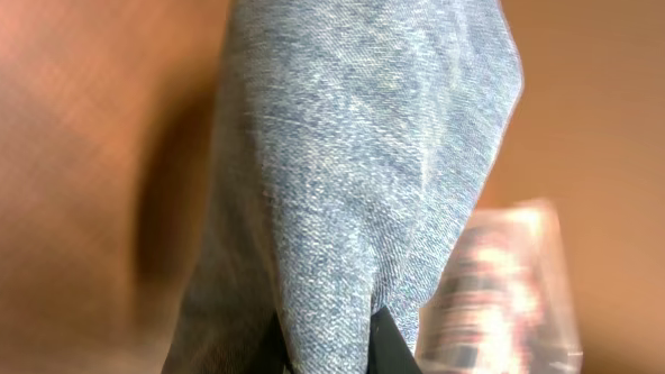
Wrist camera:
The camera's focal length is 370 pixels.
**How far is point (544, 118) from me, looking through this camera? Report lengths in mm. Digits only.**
469

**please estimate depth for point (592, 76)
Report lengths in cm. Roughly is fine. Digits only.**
41

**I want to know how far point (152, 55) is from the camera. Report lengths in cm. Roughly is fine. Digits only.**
20

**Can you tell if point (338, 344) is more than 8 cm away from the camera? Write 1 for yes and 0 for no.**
0

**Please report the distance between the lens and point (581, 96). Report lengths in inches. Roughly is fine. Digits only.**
17

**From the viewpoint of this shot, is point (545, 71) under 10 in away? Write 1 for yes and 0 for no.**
0

